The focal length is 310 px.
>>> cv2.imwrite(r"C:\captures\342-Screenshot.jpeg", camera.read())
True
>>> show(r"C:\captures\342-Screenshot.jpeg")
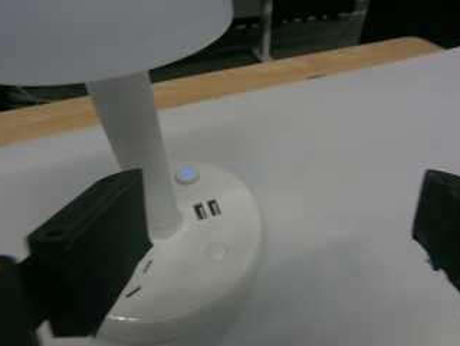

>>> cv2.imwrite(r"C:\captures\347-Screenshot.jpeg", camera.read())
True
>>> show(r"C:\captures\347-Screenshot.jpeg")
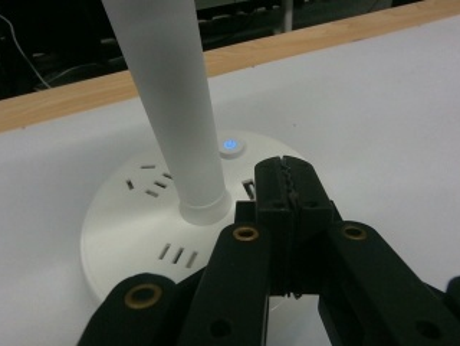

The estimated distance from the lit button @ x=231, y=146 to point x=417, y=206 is 4.3 in.
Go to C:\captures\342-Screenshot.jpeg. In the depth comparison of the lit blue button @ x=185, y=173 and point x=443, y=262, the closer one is point x=443, y=262.
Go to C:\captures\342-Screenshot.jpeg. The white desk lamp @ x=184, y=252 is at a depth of 6.8 in.
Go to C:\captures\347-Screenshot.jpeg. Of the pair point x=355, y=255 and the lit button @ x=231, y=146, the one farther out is the lit button @ x=231, y=146.
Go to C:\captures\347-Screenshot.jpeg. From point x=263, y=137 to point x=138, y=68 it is 3.9 in.
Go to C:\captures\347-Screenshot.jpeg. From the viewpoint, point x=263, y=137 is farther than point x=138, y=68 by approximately 3.4 in.
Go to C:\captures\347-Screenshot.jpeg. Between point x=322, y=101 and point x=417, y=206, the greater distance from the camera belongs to point x=322, y=101.
